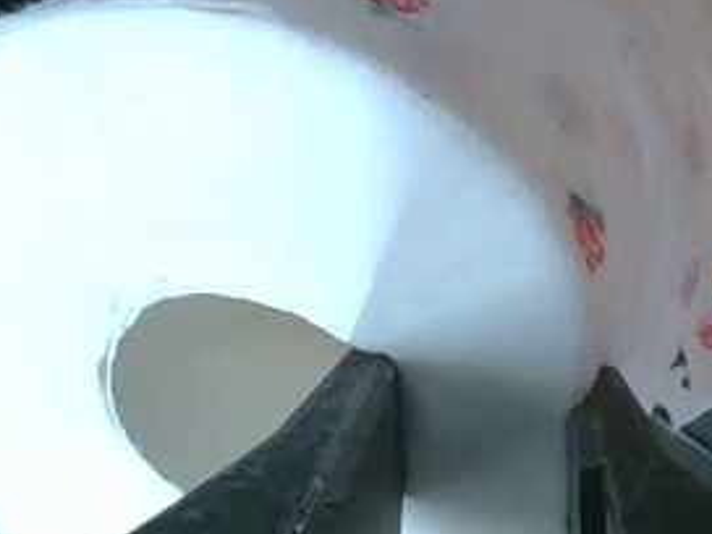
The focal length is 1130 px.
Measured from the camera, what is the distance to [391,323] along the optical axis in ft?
0.420

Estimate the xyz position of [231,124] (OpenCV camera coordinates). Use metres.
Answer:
(-0.013, -0.015, 0.123)

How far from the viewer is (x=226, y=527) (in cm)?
8.9

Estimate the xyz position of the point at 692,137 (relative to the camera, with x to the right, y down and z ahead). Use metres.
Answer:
(0.050, -0.019, 0.162)

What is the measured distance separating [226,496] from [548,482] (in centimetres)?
4.9

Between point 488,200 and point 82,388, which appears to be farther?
point 82,388

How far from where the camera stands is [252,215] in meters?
0.128

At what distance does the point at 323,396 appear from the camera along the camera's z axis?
124mm

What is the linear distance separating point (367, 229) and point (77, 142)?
0.035m

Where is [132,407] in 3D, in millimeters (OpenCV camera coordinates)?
(-29, 18, 156)

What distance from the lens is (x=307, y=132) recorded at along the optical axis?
120 millimetres

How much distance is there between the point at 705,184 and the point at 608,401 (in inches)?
2.45

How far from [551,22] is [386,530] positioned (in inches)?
2.54

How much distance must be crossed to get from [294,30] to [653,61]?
6.3 cm

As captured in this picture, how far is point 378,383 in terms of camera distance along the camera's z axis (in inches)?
5.05

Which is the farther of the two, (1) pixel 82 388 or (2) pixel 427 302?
(1) pixel 82 388

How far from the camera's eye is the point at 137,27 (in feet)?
0.400

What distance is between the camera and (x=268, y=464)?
0.103 m

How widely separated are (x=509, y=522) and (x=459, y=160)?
0.157 ft

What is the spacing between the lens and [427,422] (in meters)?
0.133
